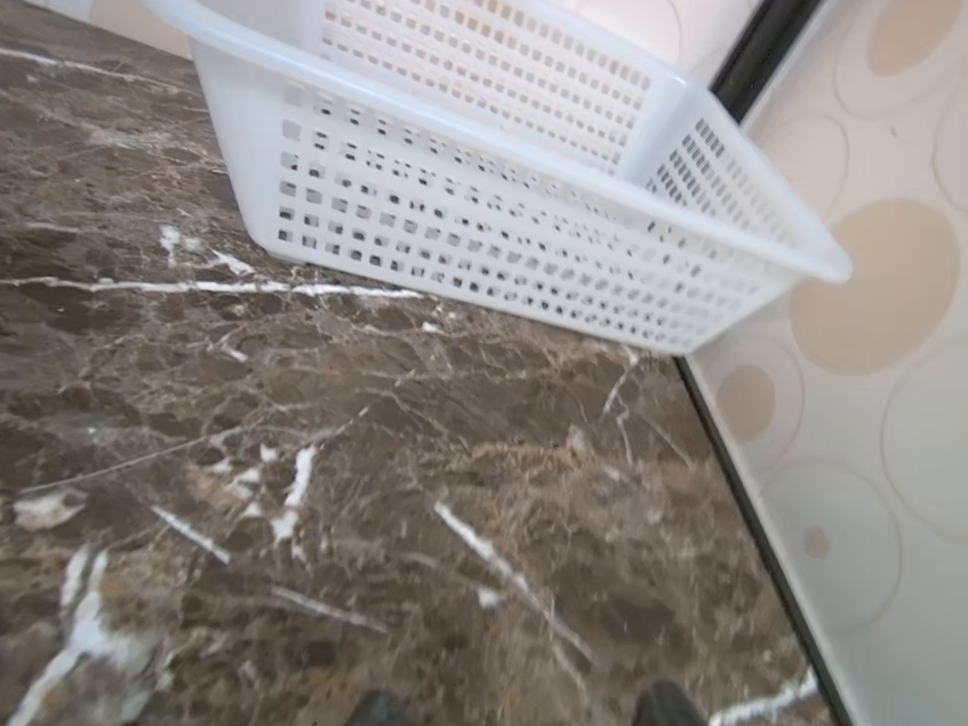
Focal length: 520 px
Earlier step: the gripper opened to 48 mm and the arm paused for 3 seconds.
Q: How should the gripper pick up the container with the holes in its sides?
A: Grip it firmly but gently by its rim and lift it straight up, keeping it level.
Q: Report fingertip-to-white perforated plastic basket at (x=465, y=219) range.
A: 0.201 meters.
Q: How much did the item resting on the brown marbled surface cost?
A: The photo can't show its price.
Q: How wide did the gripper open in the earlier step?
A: 48 mm
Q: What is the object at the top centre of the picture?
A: Basket
